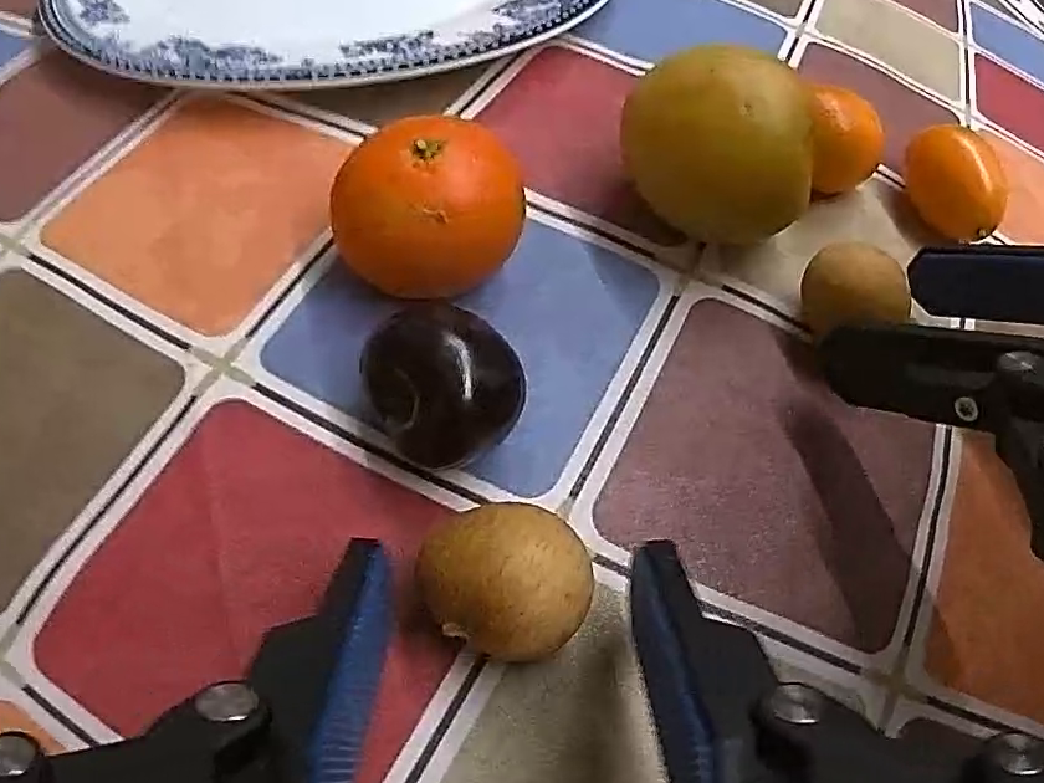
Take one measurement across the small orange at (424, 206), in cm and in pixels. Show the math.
Real span ≈ 3.9 cm
Opposite edges: (329, 206), (525, 206)
Apparent span = 525 - 329 = 196 px
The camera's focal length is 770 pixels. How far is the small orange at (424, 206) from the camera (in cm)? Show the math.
Depth = focal length · real span / apparent span = 770 · 3.9 / 196 = 15.3 cm
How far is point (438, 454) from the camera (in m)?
0.13
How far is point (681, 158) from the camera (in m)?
0.16
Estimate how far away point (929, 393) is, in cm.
12.7
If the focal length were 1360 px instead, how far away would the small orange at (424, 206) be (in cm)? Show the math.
Depth = focal length · real span / apparent span = 1360 · 3.9 / 196 = 27.1 cm
